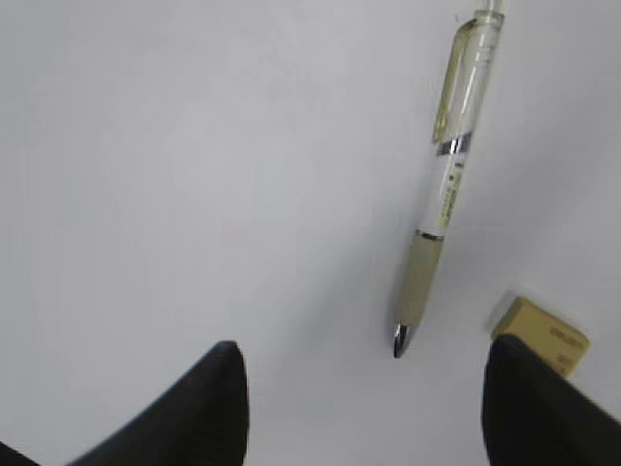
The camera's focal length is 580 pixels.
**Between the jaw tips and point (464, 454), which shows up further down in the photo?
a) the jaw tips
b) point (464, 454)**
b) point (464, 454)

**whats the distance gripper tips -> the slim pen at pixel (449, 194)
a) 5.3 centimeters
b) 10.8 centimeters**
b) 10.8 centimeters

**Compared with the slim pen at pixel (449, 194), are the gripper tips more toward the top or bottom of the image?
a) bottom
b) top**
a) bottom

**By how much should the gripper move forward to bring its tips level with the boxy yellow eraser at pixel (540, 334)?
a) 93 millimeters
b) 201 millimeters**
a) 93 millimeters

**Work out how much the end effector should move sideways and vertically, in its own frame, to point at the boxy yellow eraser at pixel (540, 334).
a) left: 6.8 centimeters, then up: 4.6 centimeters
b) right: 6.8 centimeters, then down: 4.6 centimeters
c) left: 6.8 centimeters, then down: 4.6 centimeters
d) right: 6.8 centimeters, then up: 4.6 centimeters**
b) right: 6.8 centimeters, then down: 4.6 centimeters

